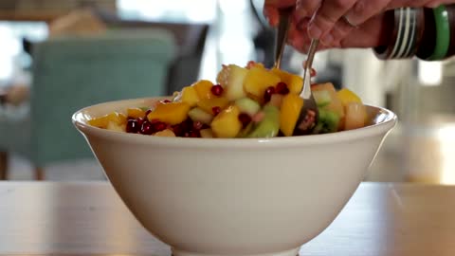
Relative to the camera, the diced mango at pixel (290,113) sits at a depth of 34.5 in.
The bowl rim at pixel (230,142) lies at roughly 32.6 in from the camera.
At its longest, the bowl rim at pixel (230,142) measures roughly 9.0 in.
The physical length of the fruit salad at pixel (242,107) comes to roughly 8.4 in.
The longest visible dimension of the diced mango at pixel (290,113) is 1.2 in.
